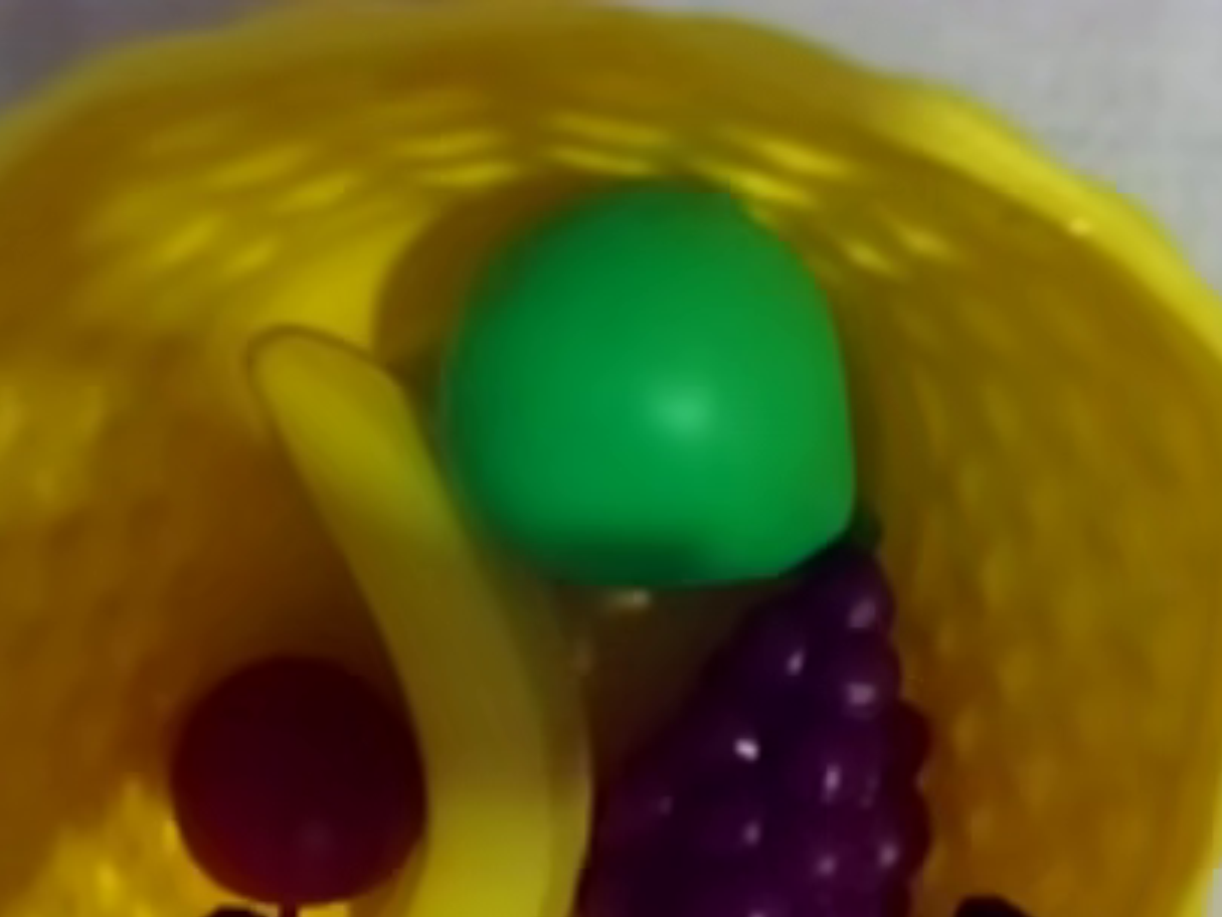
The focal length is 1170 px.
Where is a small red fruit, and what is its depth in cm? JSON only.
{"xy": [288, 782], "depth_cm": 20.7}
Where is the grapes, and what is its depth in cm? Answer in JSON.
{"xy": [764, 803], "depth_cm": 20.6}
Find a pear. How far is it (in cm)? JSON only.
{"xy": [644, 387], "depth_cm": 17.3}
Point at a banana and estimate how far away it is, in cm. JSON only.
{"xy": [445, 695], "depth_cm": 20.9}
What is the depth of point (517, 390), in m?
0.177
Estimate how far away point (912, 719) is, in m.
0.213
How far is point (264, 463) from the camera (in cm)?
20.8
